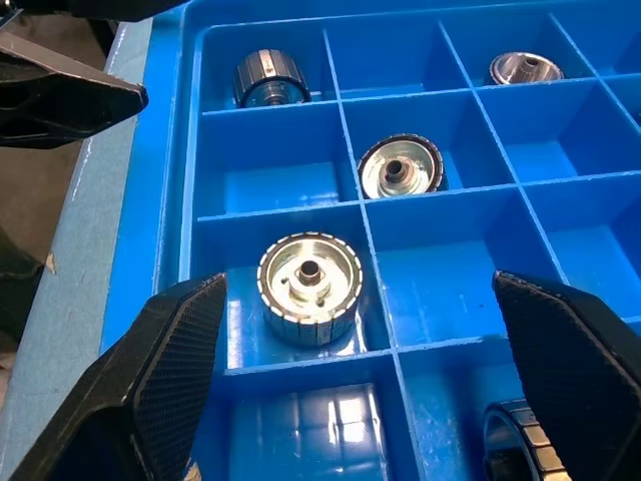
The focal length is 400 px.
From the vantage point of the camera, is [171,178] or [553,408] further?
[171,178]

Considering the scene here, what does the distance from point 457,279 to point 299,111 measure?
0.094 metres

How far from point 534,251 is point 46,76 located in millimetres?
152

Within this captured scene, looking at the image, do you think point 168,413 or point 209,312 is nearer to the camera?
point 168,413

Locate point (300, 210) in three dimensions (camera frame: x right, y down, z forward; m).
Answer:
(-0.005, -0.010, 0.139)

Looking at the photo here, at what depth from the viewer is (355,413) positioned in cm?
13.2

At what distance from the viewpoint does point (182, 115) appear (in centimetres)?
14.8

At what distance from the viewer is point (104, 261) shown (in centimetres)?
17.0

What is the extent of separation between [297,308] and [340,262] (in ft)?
0.074

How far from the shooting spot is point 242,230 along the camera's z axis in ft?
0.472

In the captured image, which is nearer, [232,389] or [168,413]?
[168,413]

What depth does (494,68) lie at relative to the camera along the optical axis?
0.632ft

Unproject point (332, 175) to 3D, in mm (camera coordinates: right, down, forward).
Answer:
(8, -29, 185)

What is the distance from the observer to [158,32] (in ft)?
0.543

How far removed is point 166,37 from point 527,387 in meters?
0.178

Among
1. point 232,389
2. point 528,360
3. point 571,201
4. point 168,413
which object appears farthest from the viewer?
point 571,201

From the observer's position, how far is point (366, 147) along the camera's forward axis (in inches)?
7.09

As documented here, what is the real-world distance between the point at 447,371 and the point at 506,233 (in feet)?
0.187

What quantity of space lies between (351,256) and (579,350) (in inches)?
3.16

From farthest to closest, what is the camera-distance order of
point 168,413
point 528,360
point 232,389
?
point 232,389, point 528,360, point 168,413

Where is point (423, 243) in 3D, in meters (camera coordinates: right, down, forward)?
(0.045, 0.002, 0.164)

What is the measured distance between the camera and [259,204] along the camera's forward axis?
0.178 m

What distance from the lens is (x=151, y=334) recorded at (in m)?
0.068
